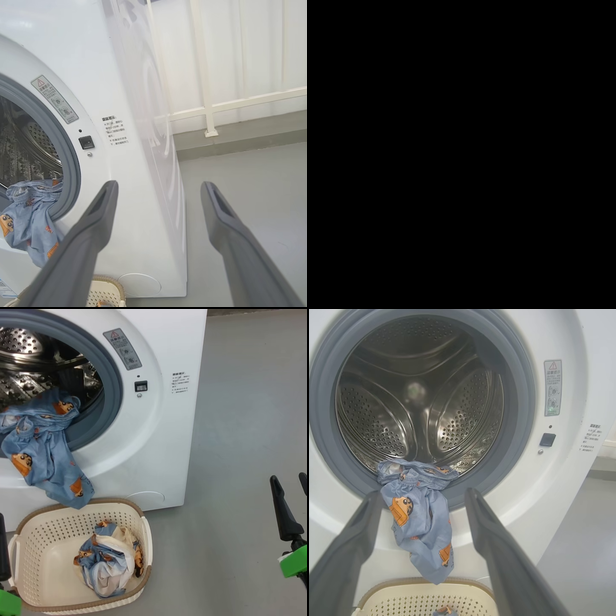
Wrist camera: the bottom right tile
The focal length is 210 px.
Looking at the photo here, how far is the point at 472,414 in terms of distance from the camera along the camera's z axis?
62.9 cm

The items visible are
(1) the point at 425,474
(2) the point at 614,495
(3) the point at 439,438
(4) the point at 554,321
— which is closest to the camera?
(4) the point at 554,321

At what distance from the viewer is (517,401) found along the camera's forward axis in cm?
31.6

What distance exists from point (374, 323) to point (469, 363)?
36.0 centimetres

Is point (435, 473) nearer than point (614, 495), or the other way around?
point (435, 473)

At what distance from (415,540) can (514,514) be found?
0.611ft

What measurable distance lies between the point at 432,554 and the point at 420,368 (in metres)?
0.43

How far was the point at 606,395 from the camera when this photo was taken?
0.32 m

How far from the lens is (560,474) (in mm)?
377

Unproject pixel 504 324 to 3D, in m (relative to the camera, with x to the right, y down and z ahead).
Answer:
(0.051, -0.169, 0.259)

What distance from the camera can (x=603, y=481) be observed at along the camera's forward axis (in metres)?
1.33

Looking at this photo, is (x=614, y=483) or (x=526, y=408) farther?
(x=614, y=483)

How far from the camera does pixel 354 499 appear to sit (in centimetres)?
31.7

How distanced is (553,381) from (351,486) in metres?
0.34

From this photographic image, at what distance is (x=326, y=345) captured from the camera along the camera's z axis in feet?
0.69

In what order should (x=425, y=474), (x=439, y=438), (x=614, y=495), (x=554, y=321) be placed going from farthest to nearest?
(x=614, y=495) > (x=439, y=438) > (x=425, y=474) > (x=554, y=321)

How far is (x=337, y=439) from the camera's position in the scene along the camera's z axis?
0.28 meters

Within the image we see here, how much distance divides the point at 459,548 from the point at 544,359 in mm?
344

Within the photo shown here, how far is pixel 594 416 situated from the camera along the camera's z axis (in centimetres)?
33.7

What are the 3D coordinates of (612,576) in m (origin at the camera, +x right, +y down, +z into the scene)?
(0.470, 0.361, 0.723)

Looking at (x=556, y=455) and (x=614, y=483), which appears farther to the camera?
(x=614, y=483)

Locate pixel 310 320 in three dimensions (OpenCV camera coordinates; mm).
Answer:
(-165, -157, 196)

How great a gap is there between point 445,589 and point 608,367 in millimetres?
479
